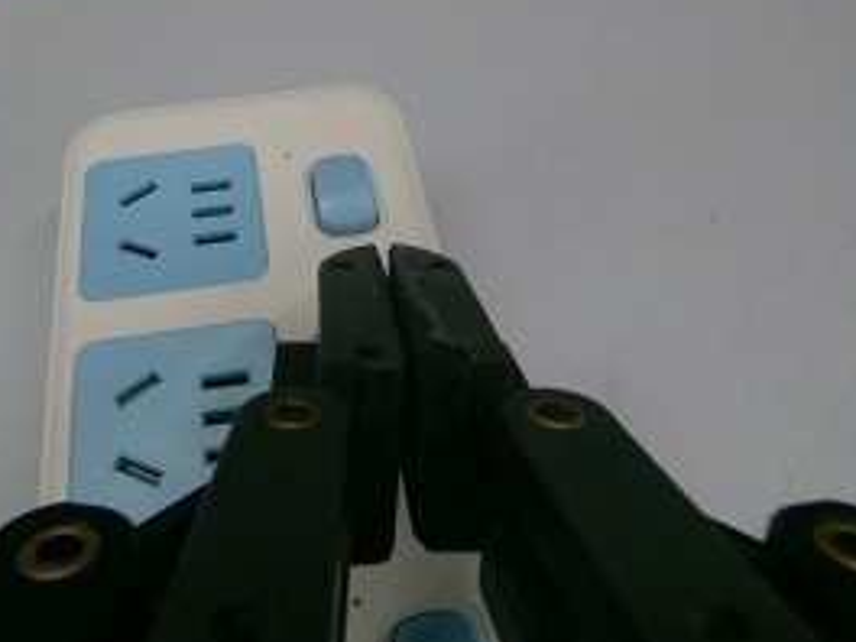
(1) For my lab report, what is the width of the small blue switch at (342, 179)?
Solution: approximately 10 millimetres
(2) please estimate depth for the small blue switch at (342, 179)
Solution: approximately 136 millimetres
